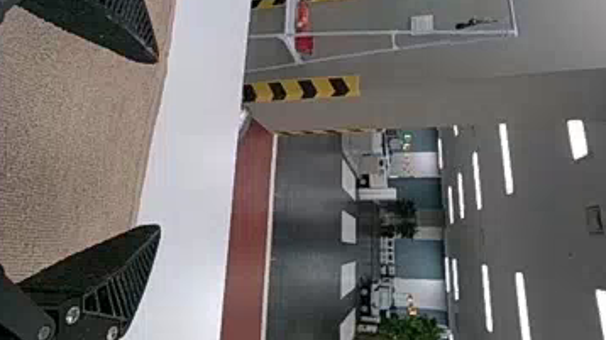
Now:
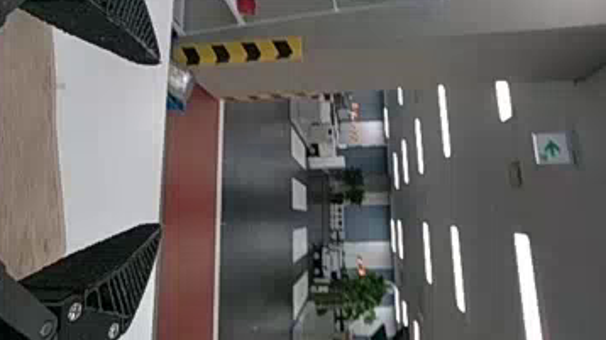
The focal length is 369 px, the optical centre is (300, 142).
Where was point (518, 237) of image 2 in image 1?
[601, 295]
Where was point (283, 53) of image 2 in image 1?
[339, 90]
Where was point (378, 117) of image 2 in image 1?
[431, 148]
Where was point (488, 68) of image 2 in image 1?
[559, 107]
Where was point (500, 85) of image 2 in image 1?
[572, 124]
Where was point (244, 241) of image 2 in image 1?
[292, 274]
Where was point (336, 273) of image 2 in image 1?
[385, 311]
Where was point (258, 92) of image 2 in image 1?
[313, 128]
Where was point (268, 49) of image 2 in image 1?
[324, 87]
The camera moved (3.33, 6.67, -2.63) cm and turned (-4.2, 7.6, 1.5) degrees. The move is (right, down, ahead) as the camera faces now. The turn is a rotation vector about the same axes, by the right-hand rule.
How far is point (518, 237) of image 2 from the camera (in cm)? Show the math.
Same point in image 1: (601, 295)
Lens distortion: small
Without the rotation = (601, 295) rotated by (4.2, -7.6, -1.5) degrees = (524, 246)
Shift in y = 246 - 237 = 9 px, too small to triangulate
Estimated depth ≈ 356.6 cm
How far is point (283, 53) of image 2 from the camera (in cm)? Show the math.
Same point in image 1: (339, 90)
Lens distortion: small
Without the rotation = (339, 90) rotated by (4.2, -7.6, -1.5) degrees = (288, 62)
Shift in y = 62 - 53 = 9 px, too small to triangulate
Estimated depth ≈ 215.6 cm
